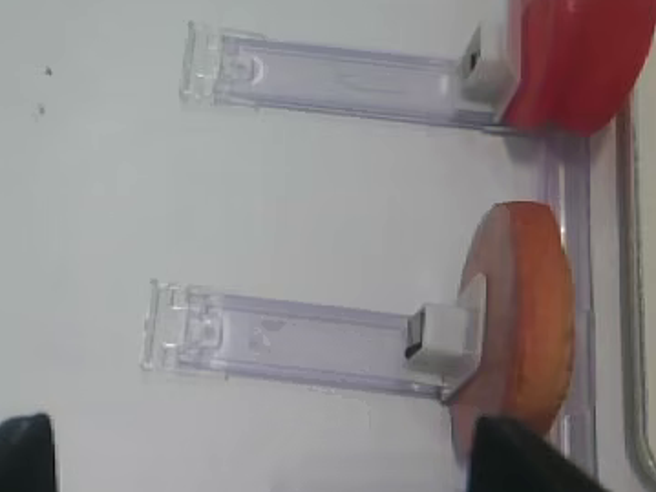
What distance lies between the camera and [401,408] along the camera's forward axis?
0.372 metres

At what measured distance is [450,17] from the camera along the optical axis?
44.1 cm

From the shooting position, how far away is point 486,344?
0.321 m

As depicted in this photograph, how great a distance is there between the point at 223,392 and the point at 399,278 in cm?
9.1

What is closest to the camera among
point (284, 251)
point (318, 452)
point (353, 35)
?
point (318, 452)

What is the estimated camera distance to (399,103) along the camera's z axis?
422mm

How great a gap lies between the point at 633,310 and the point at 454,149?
0.104 meters

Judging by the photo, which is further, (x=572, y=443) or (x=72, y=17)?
(x=72, y=17)

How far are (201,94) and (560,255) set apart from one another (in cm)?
18.9

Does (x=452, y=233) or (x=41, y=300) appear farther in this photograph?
(x=452, y=233)

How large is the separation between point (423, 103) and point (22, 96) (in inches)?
7.28

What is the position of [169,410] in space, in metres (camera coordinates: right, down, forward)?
(-0.065, 0.067, 0.361)

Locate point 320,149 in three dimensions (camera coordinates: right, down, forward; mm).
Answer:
(-3, -44, 409)

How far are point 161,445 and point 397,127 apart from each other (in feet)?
0.585

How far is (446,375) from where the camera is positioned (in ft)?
1.185

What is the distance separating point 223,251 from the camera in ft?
1.269

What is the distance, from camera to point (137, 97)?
0.407m

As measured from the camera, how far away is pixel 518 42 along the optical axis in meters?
0.384

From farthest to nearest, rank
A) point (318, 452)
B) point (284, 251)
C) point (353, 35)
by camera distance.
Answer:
point (353, 35) → point (284, 251) → point (318, 452)

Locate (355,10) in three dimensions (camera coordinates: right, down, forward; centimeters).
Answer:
(1.3, -11.4, 43.6)

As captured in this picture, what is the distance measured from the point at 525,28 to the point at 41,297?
23.5cm

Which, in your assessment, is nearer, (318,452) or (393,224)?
(318,452)

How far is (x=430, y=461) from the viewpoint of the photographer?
1.204ft
